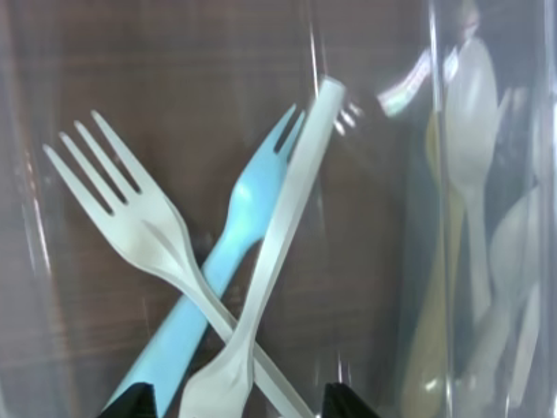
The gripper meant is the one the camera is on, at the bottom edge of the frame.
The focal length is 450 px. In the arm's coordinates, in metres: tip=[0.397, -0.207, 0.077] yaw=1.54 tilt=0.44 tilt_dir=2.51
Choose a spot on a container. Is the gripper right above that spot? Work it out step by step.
Container: pixel (423, 313)
Going straight down, the gripper lands at: (186, 314)
Offset right in the image ~ 0.112 m
Offset up in the image ~ -0.007 m
Image right, in the arm's axes = (cos(yaw), sin(yaw)) = (cos(1.54), sin(1.54)) = (0.031, 1.000)
Image up, in the arm's axes = (-sin(yaw), cos(yaw)) = (-1.000, 0.031)
Move = offset right * image right + offset up * image up = 0.112 * (0.031, 1.000) + (-0.007) * (-1.000, 0.031) = (0.010, 0.112) m
Goal = tip + move = (0.397, -0.207) + (0.010, 0.112) = (0.407, -0.095) m
Length of the move = sqrt(0.010**2 + 0.112**2) = 0.112 m
Lined up (within 0.02 m)? 0.112 >= 0.02, so no
